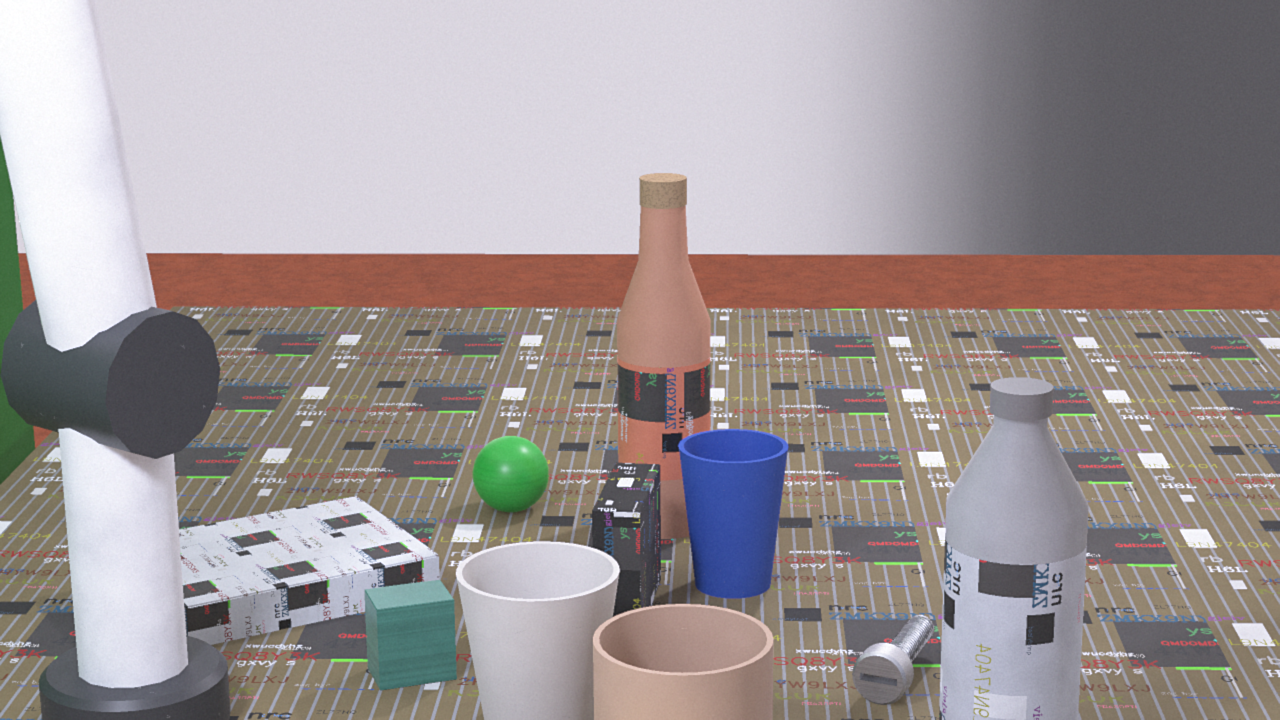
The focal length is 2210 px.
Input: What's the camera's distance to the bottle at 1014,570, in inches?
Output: From the viewpoint of this photo, the bottle at 1014,570 is 41.7 inches away.
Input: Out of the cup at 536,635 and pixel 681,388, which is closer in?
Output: Checking the cup at 536,635 against pixel 681,388, the one with less depth is the cup at 536,635.
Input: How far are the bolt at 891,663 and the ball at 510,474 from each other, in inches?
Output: The Euclidean distance from the bolt at 891,663 to the ball at 510,474 measures 14.3 inches.
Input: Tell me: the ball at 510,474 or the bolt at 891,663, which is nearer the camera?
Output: For the ball at 510,474 versus the bolt at 891,663, closer to the camera is the bolt.
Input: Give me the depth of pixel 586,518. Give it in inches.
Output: The camera sees pixel 586,518 at a depth of 57.8 inches.
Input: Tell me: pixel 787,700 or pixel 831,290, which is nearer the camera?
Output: Of pixel 787,700 and pixel 831,290, the lower depth value goes to pixel 787,700.
